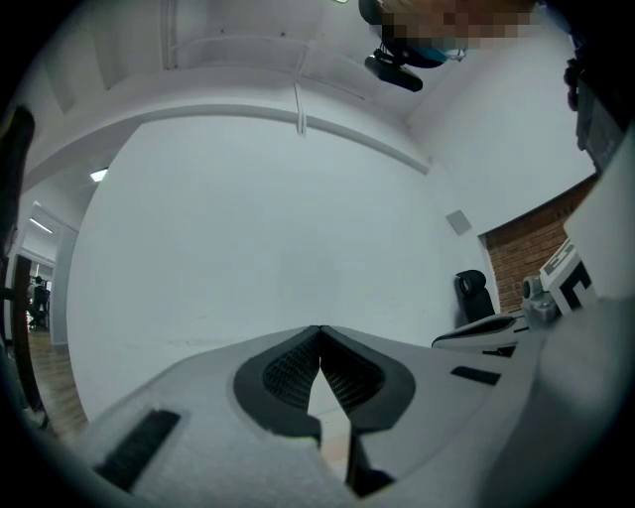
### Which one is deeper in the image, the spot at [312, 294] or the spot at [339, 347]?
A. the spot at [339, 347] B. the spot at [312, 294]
B.

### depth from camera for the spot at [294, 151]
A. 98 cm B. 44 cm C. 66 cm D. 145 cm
C.

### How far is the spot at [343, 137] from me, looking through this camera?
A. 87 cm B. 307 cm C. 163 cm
A.

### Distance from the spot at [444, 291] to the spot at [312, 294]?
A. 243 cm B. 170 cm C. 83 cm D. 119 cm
C.

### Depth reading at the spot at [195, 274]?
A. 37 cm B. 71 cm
A.

